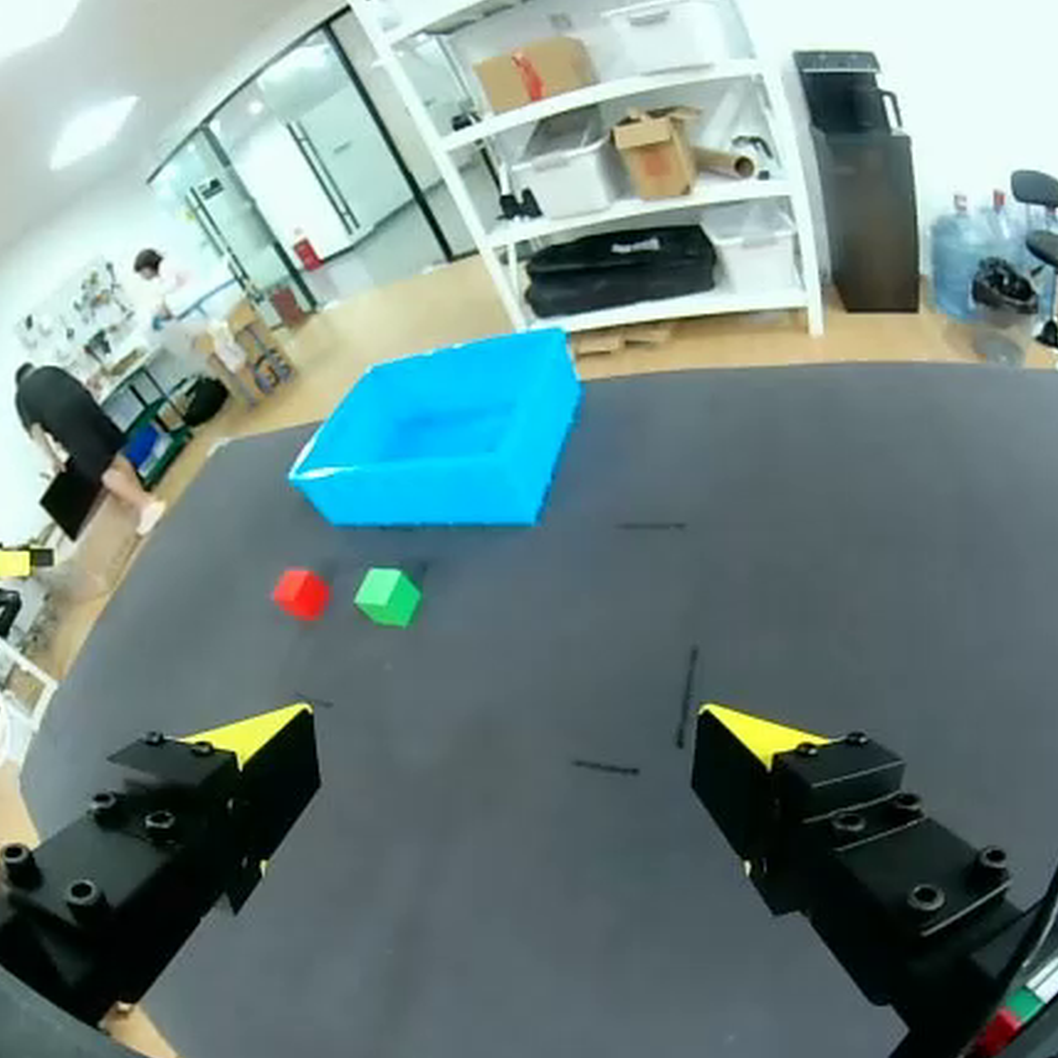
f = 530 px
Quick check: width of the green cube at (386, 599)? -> 4.4 centimeters
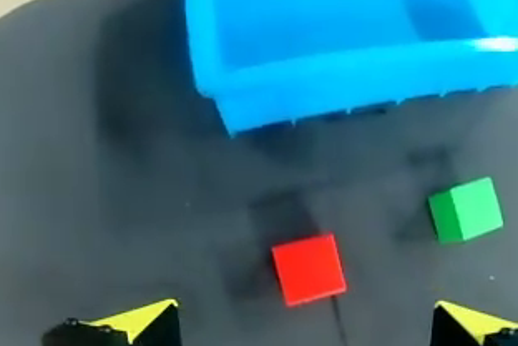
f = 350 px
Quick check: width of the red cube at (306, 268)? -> 3.1 centimeters
